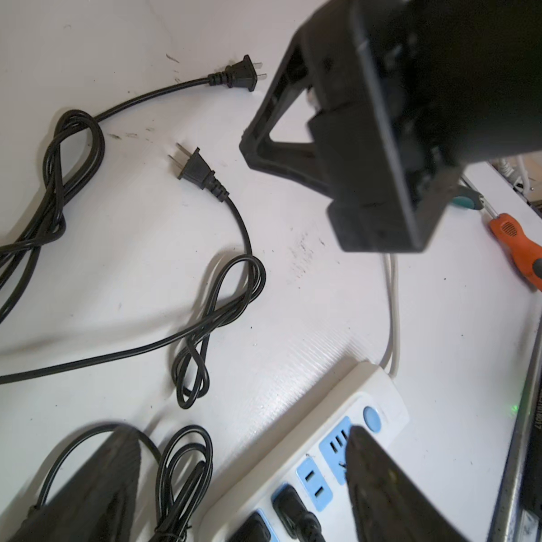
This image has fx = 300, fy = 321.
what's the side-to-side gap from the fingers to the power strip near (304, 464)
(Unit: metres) 0.046 metres to the right
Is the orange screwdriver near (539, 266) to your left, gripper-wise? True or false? false
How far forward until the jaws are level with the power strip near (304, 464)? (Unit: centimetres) 7.5 centimetres
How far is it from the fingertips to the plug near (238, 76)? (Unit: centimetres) 29.6 centimetres
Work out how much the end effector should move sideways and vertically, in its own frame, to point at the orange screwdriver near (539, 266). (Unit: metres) 0.349 metres to the right, then 0.068 metres down
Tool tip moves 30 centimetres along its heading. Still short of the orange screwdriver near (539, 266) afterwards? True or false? false
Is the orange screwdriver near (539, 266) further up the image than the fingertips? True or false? true
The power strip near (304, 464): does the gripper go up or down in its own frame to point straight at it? down
